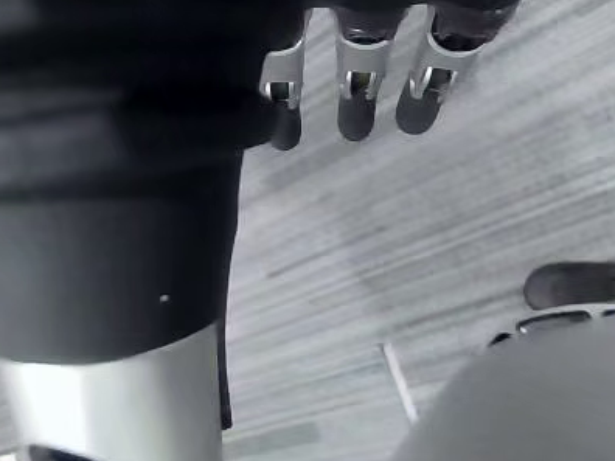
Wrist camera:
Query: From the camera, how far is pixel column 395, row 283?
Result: about 62.6 centimeters
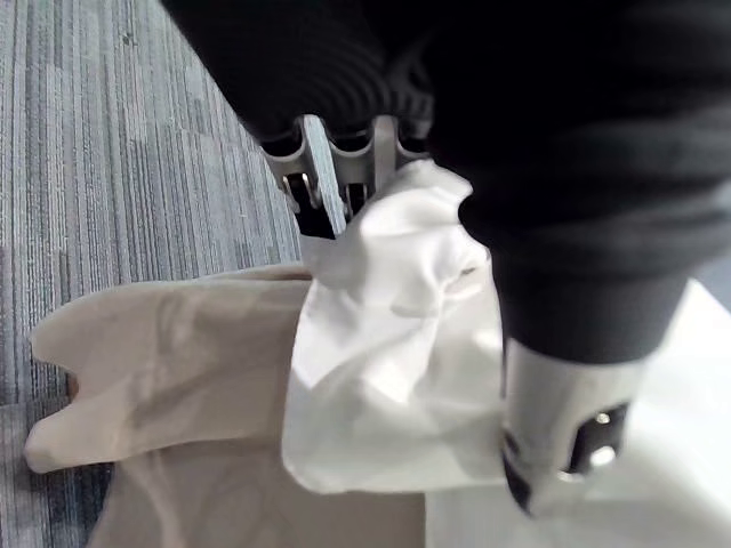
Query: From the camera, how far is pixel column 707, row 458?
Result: about 12.6 centimeters
